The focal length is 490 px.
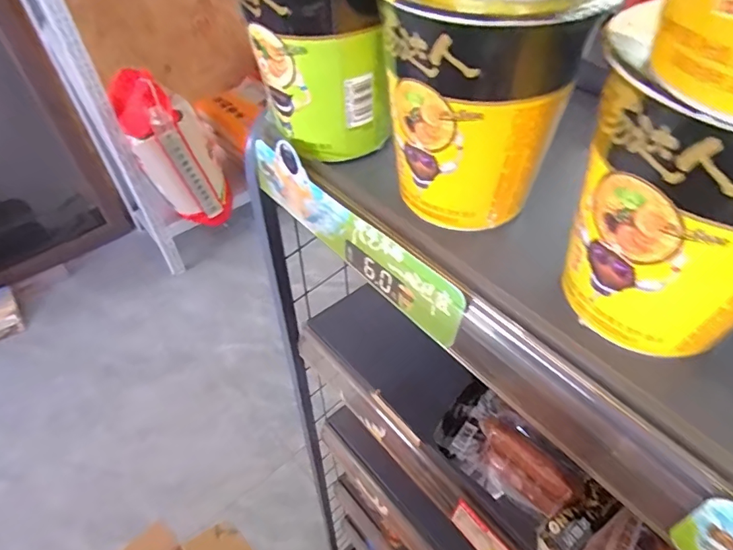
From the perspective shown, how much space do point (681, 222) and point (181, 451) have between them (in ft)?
5.483

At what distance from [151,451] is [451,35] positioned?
1.696m

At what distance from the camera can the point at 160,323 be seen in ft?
5.750

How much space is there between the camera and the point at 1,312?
1.733 m

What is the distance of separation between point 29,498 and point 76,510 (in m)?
0.167

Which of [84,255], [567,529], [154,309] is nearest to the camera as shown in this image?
[567,529]

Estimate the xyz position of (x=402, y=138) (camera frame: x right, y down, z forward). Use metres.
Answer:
(0.019, -0.070, 0.252)

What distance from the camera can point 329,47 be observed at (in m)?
0.255

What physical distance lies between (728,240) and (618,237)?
0.117ft

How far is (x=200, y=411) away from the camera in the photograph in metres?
1.641

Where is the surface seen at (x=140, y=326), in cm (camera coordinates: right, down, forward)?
(-79.9, 18.3, 173.8)

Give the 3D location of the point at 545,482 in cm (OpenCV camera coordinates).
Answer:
(13.4, 15.5, 35.5)

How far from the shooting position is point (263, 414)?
155.6 centimetres

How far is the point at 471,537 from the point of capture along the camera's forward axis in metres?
0.389

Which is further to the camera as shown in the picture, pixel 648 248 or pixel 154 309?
pixel 154 309

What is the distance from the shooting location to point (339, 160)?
32.2 cm

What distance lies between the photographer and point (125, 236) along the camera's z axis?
2056 mm

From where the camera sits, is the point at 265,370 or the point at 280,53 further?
the point at 265,370

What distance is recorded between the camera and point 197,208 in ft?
6.011

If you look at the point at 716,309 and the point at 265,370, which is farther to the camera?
the point at 265,370

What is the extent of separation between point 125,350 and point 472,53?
179.7 centimetres

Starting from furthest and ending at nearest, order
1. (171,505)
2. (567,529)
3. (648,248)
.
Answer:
(171,505) → (567,529) → (648,248)

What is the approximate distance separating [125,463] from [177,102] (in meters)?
1.187
